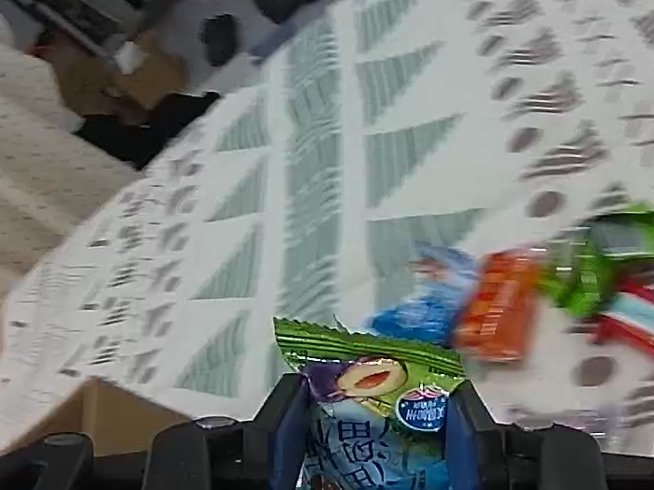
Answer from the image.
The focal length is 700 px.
[request] Which direction, left or right as seen by the camera, moves the green packet at 611,255 horizontally farther from the blue packet at 419,307?
A: left
B: right
[reply] B
[request] Suppose the planner mirrors the frame horizontally. Which side, right or left, holds the green packet at 611,255?
A: left
B: right
[reply] A
[request] Facing the lens head-on, would the orange packet at 499,316 be off to your right or left?
A: left
B: right
[reply] A
